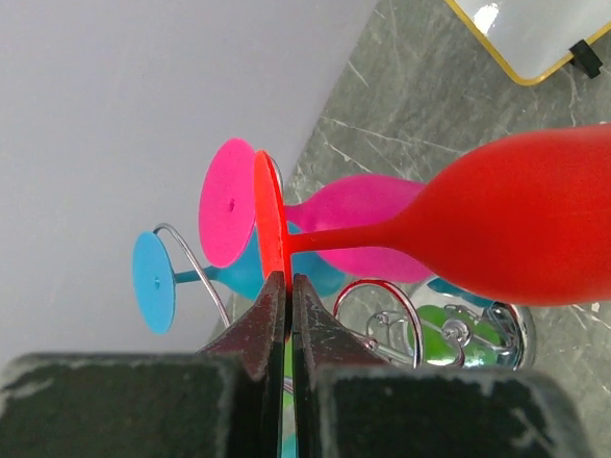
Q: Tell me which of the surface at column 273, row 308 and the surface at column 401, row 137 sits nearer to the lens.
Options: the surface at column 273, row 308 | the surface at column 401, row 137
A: the surface at column 273, row 308
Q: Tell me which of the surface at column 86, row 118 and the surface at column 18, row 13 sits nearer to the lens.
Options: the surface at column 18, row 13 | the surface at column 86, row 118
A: the surface at column 18, row 13
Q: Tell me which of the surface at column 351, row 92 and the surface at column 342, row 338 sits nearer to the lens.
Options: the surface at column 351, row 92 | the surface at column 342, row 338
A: the surface at column 342, row 338
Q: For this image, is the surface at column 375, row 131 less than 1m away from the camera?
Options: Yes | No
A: Yes
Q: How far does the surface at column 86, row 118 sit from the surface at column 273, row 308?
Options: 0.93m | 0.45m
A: 0.45m
